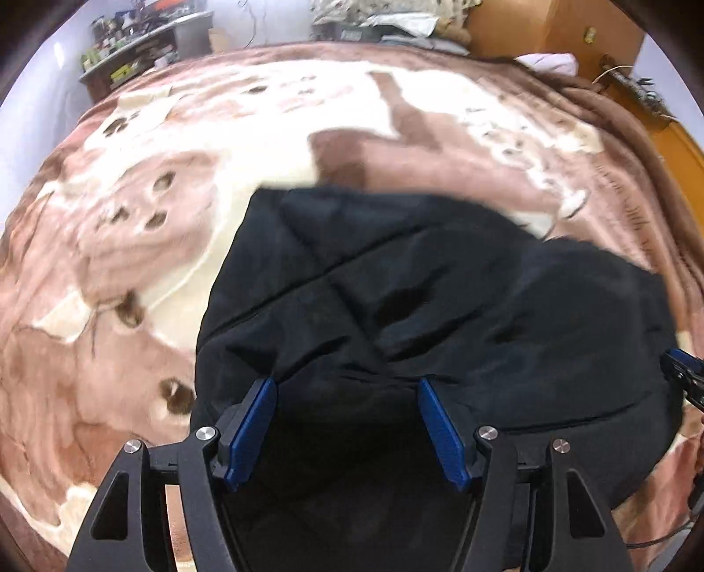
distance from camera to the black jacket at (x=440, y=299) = 14.2 cm
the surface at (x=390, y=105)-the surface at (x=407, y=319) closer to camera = the surface at (x=407, y=319)
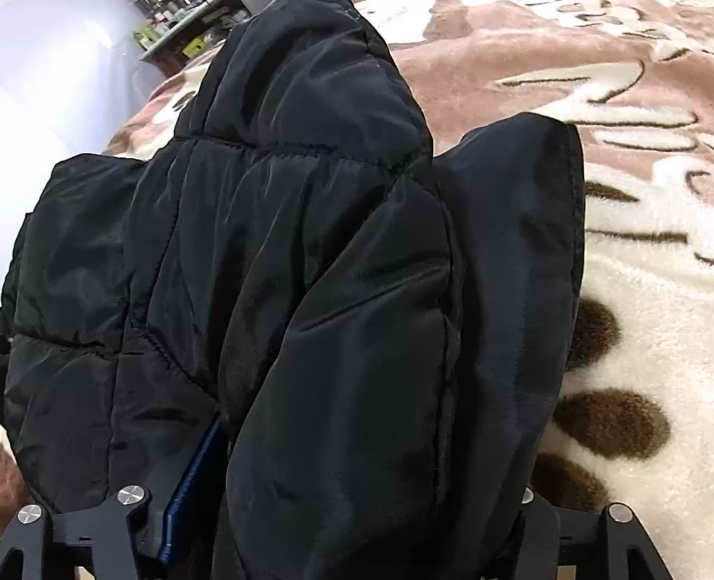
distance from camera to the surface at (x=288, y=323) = 7.9 cm
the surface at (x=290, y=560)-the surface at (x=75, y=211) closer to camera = the surface at (x=290, y=560)
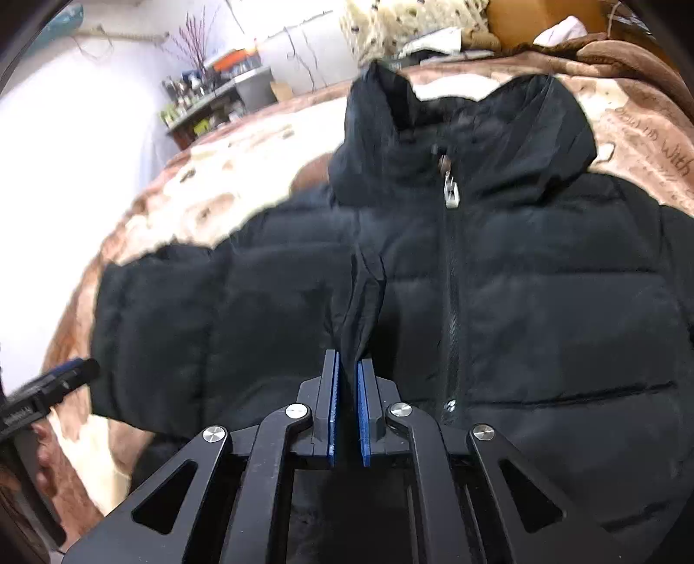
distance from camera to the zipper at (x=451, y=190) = 19.6 cm
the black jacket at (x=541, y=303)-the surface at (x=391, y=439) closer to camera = the surface at (x=391, y=439)
